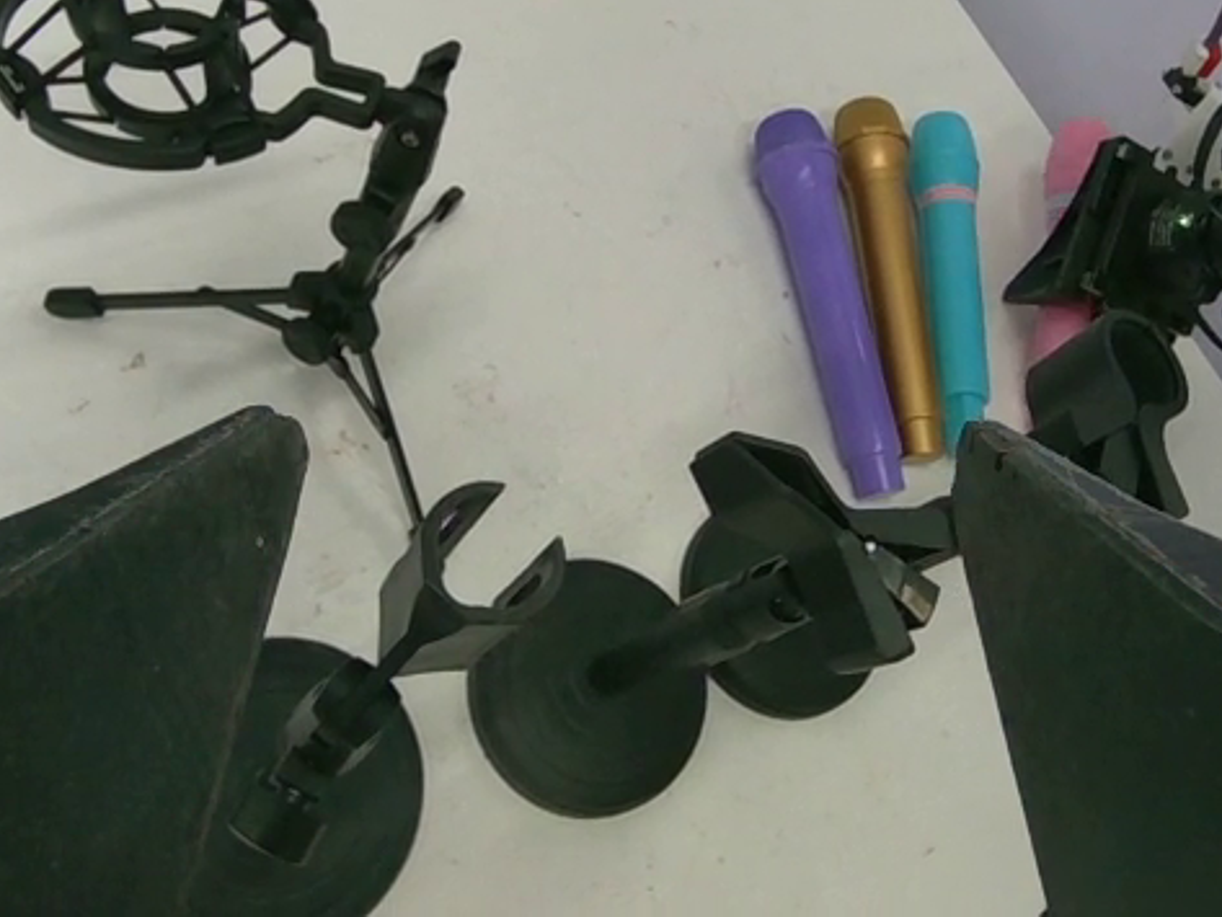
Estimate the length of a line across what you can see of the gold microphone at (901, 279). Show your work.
True size ≈ 22.8 cm
Edges: (863, 98), (938, 455)
Size in the image = sqrt((938 - 863)^2 + (455 - 98)^2) = 365 px
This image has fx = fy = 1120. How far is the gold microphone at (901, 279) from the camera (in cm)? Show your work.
Depth = focal length * true size / size in the image = 1120 * 22.8 / 365 = 70.0 cm
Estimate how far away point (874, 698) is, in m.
0.560
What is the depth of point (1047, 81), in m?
0.886
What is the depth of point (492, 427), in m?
0.538
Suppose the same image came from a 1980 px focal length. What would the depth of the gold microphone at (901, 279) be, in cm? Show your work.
Depth = focal length * true size / size in the image = 1980 * 22.8 / 365 = 123.7 cm
